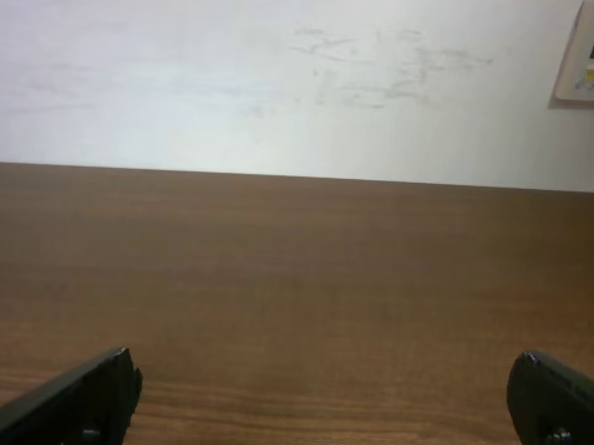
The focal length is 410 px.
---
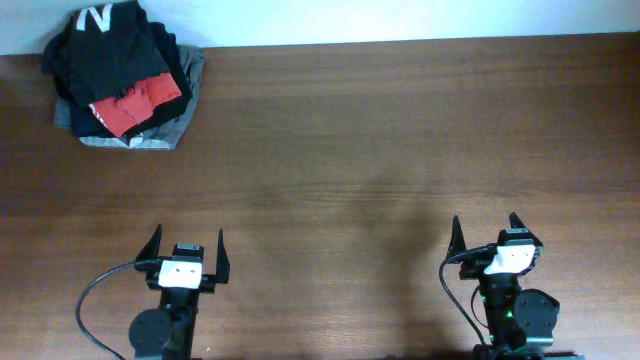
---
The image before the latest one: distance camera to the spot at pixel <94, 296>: 38.0 cm.
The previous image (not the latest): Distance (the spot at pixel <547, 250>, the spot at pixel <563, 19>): 29.9 cm.
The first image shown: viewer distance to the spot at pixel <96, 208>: 52.9 cm.
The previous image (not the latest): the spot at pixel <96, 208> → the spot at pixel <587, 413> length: 55.6 cm.
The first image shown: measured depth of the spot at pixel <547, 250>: 46.0 cm.
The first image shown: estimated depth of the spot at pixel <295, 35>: 53.1 cm.
